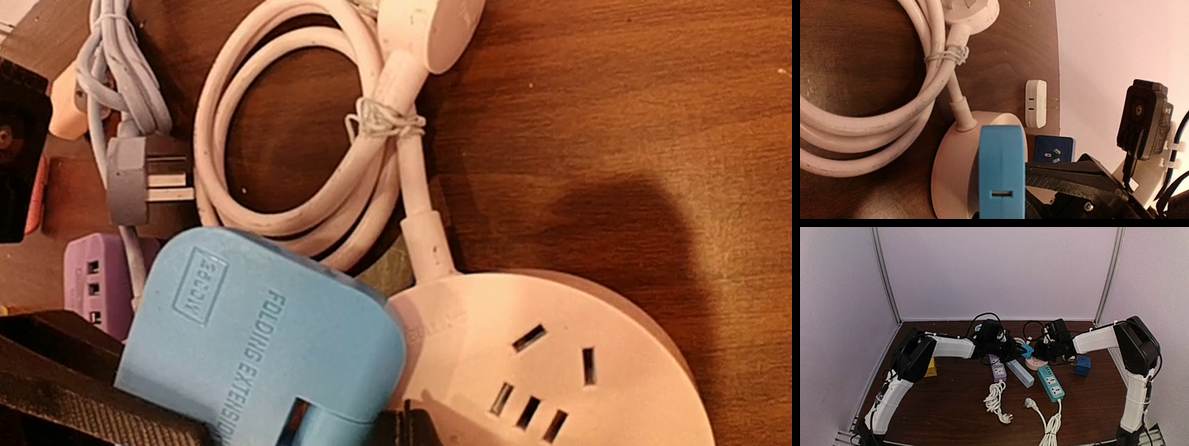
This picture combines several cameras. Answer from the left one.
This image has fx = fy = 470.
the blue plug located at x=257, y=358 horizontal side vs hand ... Left
